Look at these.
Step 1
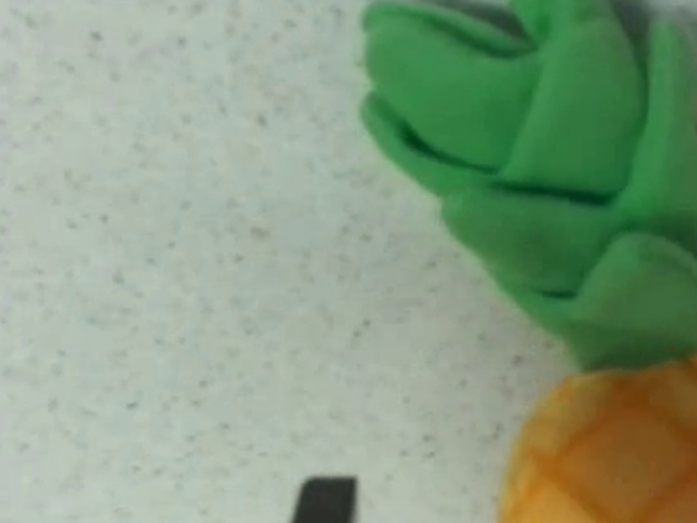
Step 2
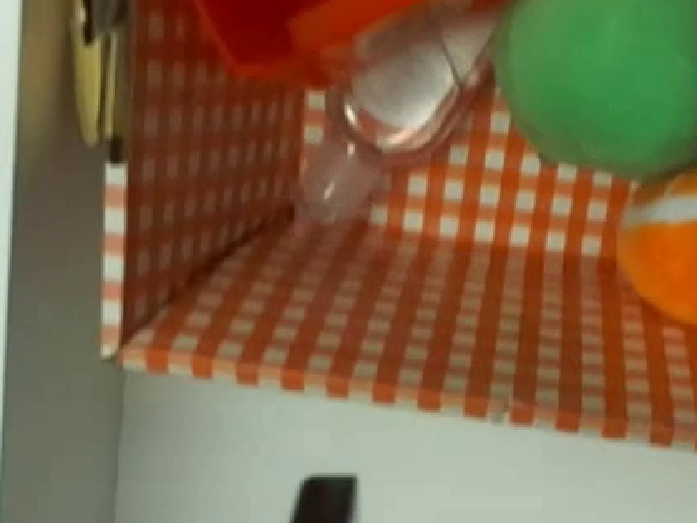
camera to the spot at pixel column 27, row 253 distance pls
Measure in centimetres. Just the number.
30.3
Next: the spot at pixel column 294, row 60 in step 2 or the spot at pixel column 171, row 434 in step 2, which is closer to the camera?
spot at pixel column 294, row 60 in step 2
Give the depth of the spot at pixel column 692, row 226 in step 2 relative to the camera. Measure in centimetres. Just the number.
29.7
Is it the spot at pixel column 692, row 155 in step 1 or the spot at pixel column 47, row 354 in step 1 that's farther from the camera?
spot at pixel column 47, row 354 in step 1
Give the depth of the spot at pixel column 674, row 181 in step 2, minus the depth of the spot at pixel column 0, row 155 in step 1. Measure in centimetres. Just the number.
4.7
